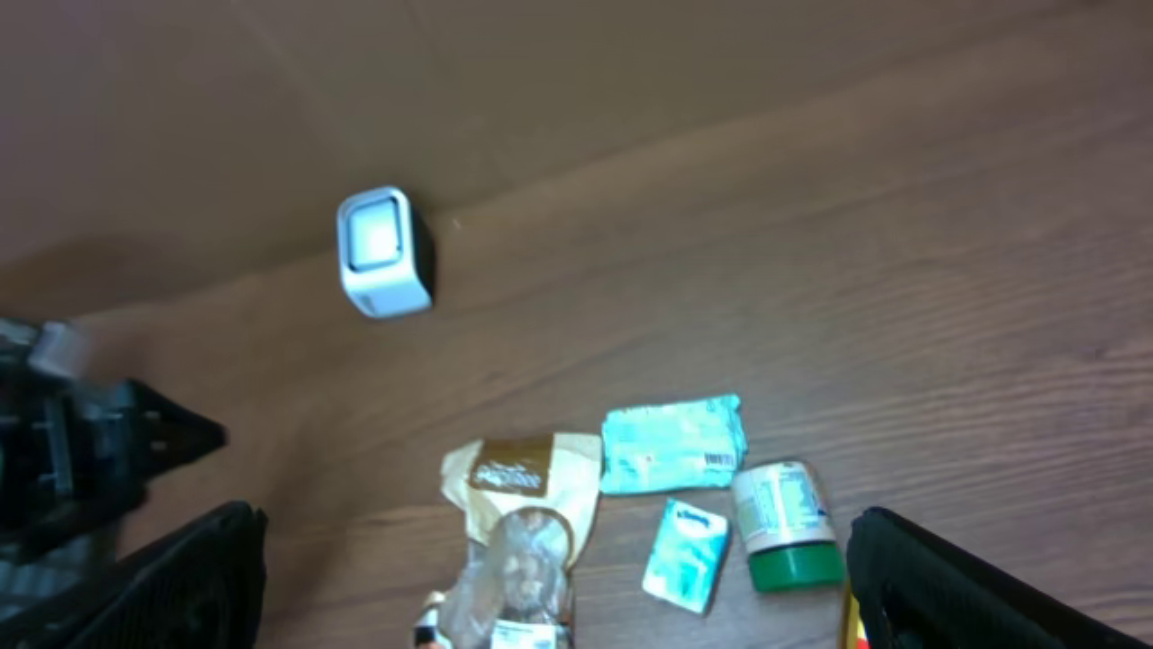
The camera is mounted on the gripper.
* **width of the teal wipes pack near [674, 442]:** 7.2 cm
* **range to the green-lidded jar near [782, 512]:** 41.2 cm
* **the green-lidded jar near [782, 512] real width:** 6.0 cm
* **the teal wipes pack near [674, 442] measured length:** 12.0 cm
